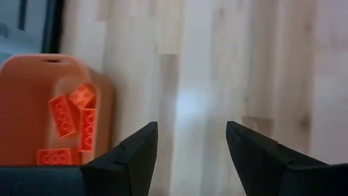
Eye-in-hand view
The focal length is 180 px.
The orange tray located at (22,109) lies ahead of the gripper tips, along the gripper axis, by 150 millimetres.
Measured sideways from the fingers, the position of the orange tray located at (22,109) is 246 millimetres to the left.
